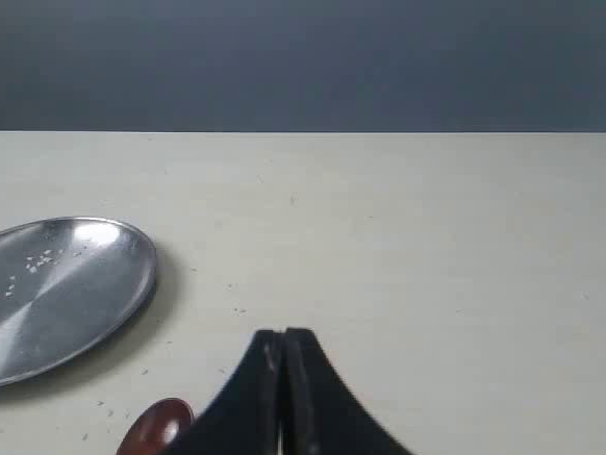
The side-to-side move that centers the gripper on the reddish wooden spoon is 6.7 cm left.
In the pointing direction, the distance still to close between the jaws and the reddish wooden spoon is 13.9 cm.
